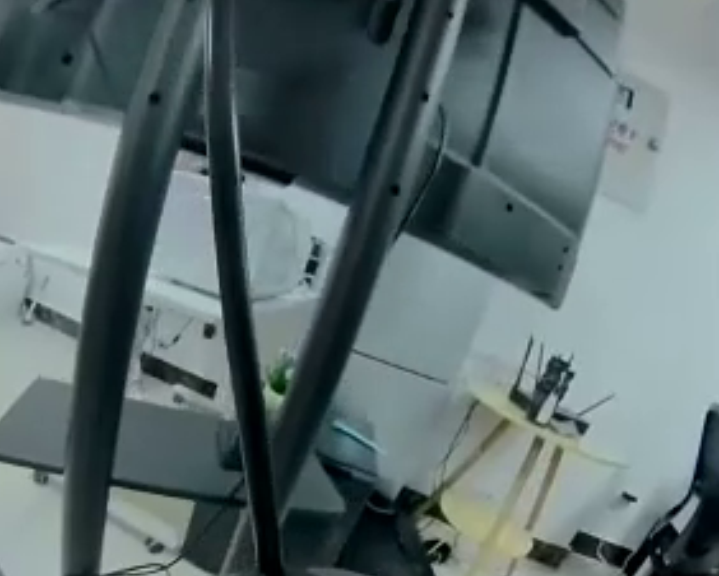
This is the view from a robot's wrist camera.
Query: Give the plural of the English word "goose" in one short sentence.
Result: The plural of "goose" is "geese".
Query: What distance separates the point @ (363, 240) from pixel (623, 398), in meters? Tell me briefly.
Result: 1.77m
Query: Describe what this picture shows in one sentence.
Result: A tilted view of a white-walled room shows dark curved bars and a large dark panel up close, with desks, a plant and a small round wooden table holding a device with antennas behind them.
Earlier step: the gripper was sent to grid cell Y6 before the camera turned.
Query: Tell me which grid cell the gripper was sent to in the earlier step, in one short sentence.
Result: The gripper was sent to grid cell Y6.
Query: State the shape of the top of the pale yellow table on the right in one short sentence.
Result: The tabletop is round.
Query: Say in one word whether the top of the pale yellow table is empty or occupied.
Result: Occupied
